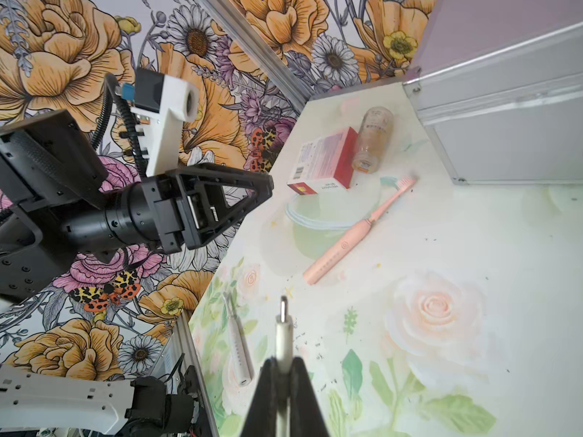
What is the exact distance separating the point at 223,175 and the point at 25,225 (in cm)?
17.5

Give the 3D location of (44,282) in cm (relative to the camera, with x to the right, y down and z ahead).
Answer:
(-22.8, 5.5, 21.4)

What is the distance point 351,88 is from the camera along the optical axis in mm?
616

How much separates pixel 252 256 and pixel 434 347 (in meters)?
0.428

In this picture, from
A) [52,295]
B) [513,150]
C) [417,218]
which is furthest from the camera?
[52,295]

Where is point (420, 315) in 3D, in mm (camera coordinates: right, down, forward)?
(152, 108, 293)

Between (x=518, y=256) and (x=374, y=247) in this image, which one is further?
(x=374, y=247)

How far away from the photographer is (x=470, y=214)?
301 mm

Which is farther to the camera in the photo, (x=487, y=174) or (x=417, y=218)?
(x=417, y=218)

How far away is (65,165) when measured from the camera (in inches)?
7.82

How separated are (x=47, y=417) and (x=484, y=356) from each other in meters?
0.563

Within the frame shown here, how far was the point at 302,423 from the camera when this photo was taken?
6.2 cm

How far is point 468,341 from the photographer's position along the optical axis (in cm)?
25.2

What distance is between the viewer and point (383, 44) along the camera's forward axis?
1.581ft

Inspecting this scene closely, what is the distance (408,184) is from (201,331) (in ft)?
1.934

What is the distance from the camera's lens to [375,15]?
0.440 metres

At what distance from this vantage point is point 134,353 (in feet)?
2.288

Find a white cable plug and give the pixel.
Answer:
[283, 325]
